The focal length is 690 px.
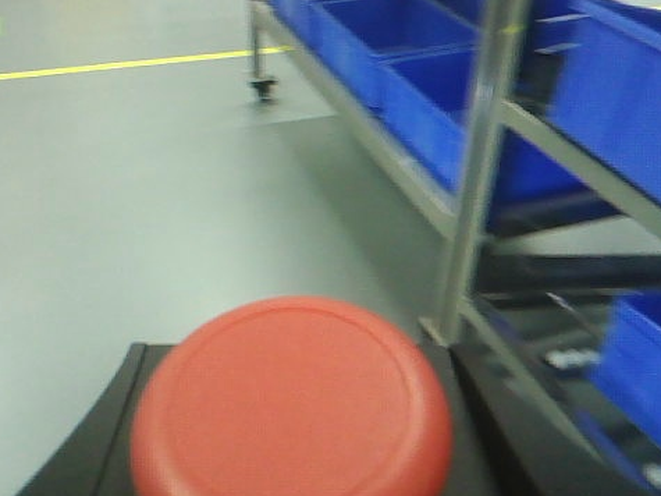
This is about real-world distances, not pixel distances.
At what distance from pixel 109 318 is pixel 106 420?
5.208ft

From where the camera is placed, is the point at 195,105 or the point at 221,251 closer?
the point at 221,251

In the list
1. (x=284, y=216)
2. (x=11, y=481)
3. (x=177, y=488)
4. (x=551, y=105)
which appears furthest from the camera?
(x=284, y=216)

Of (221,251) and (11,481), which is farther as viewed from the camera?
(221,251)

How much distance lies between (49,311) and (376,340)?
65.34 inches

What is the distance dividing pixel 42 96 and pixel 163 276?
1.210m

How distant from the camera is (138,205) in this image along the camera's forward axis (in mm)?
1975

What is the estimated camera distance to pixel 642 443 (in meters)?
1.123

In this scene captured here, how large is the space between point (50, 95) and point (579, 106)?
2156 mm

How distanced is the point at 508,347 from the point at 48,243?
1.233 m

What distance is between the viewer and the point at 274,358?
0.311ft

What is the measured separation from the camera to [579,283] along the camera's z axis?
141.9cm

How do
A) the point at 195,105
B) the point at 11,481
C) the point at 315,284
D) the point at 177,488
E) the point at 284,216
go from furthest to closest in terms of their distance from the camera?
1. the point at 195,105
2. the point at 284,216
3. the point at 315,284
4. the point at 11,481
5. the point at 177,488

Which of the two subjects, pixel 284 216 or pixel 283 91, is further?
pixel 283 91

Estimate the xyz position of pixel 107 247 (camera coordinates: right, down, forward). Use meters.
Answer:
(-0.594, -0.001, 1.815)

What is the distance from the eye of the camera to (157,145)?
226.2 cm

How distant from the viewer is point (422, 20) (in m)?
1.935

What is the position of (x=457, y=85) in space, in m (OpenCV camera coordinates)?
(0.301, -0.387, 1.642)

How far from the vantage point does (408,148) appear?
1.505m

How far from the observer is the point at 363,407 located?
0.291 ft

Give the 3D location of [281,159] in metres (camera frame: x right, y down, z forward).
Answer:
(-0.159, -0.288, 2.223)

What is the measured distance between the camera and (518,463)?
0.289 feet

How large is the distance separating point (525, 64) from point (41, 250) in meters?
1.318
